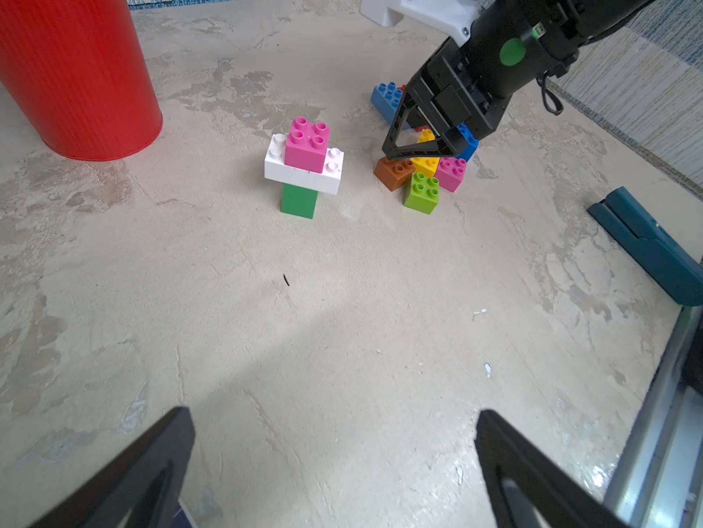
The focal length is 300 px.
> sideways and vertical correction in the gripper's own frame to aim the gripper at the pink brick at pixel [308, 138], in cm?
2.5cm left, 6.0cm up.
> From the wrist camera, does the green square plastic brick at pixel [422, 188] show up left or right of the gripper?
Right.
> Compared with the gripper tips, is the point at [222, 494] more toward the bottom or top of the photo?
Bottom.
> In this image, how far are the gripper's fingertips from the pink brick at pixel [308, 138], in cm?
20.1cm.
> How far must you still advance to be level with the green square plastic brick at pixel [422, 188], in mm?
244mm.
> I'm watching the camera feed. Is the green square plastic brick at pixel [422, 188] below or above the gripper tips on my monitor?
Above.
